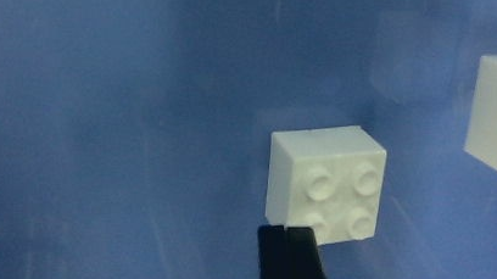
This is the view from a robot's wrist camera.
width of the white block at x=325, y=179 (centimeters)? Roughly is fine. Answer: 4 cm.
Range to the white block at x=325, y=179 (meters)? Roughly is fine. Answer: 0.17 m.
